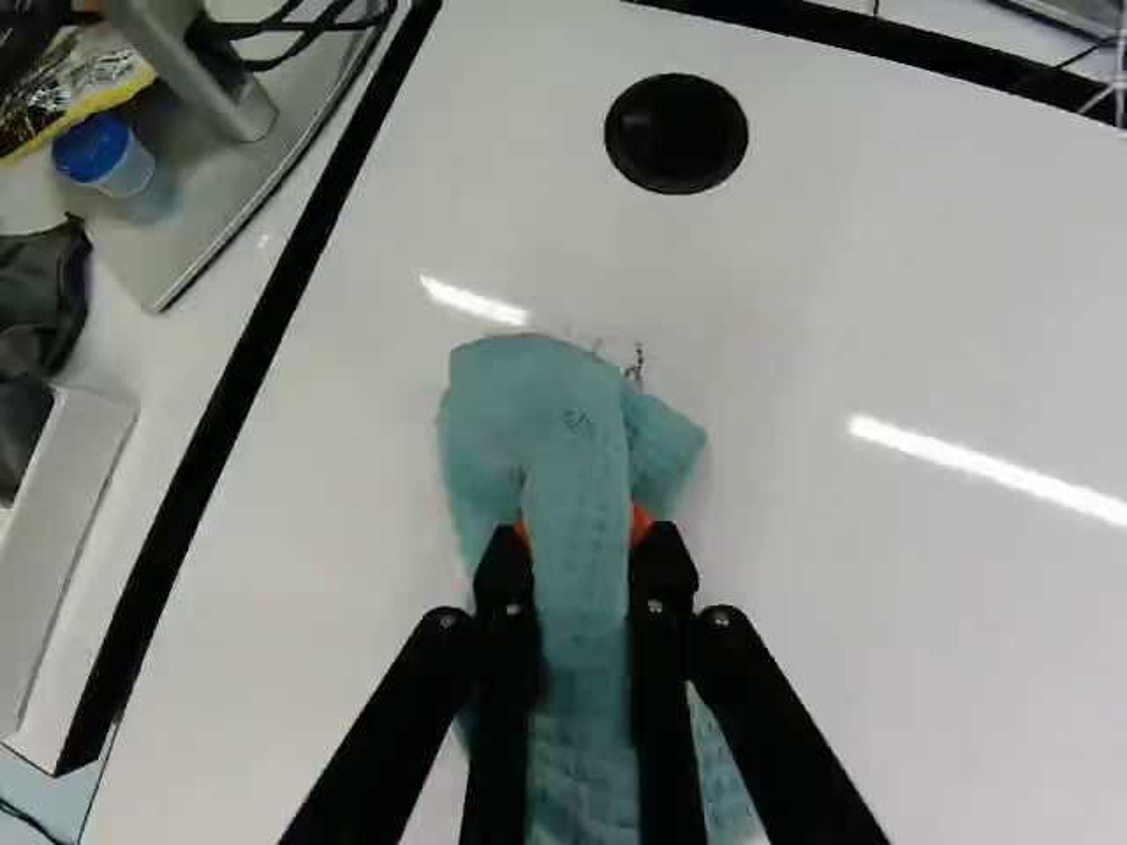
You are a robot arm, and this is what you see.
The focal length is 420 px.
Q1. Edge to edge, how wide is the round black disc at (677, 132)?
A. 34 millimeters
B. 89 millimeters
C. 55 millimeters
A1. B. 89 millimeters

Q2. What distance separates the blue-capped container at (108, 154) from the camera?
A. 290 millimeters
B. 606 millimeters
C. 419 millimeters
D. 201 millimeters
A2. A. 290 millimeters

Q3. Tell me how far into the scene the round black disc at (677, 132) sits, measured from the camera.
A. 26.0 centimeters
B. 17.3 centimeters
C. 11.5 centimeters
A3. A. 26.0 centimeters

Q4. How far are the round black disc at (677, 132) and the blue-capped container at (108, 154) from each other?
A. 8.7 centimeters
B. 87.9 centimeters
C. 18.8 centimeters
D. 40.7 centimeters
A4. D. 40.7 centimeters

